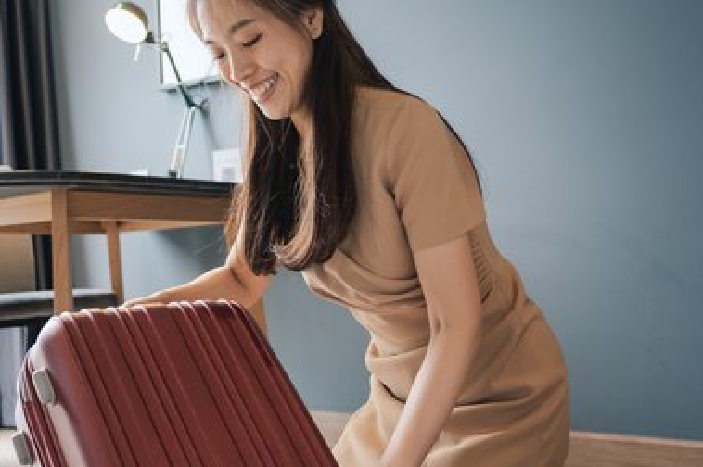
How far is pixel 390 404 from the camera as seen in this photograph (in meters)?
1.38

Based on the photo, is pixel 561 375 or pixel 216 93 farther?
pixel 216 93

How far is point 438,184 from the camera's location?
1.13 metres

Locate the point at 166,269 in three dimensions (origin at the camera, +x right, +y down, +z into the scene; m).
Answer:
(-0.66, 0.13, 3.11)

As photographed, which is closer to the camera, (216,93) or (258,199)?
(258,199)

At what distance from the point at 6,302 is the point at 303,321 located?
0.86 m

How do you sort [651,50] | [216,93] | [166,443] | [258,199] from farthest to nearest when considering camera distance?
1. [216,93]
2. [651,50]
3. [258,199]
4. [166,443]

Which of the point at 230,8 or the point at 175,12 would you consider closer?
the point at 230,8

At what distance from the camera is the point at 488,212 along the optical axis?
226cm

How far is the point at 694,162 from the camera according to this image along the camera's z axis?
1951mm

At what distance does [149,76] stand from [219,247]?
0.69m

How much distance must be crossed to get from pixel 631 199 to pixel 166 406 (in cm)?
143

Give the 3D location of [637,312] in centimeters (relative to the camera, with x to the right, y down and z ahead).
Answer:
(64, 18, 201)

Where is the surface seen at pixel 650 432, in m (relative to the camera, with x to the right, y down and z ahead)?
(0.66, 0.45, 1.99)

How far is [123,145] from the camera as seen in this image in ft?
10.7

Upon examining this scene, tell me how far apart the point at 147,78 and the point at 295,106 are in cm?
214

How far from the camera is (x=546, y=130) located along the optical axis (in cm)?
215

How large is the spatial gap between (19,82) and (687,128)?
2.49 m

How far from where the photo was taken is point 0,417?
126 inches

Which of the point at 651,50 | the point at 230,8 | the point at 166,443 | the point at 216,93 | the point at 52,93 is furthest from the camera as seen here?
the point at 52,93

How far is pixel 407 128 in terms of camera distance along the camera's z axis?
1.16 metres

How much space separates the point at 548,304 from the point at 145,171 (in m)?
1.65

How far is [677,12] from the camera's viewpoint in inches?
78.0
